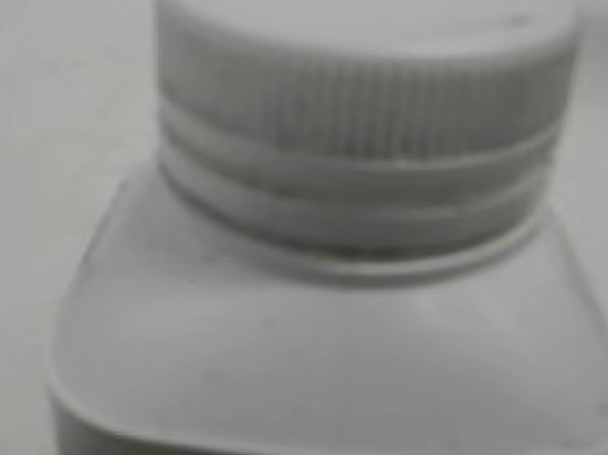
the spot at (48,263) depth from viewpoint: 22 cm
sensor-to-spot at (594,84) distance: 35 cm
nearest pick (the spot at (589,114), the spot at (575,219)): the spot at (575,219)
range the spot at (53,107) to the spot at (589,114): 21 cm
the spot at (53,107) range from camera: 30 cm
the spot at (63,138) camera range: 28 cm
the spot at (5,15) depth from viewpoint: 36 cm
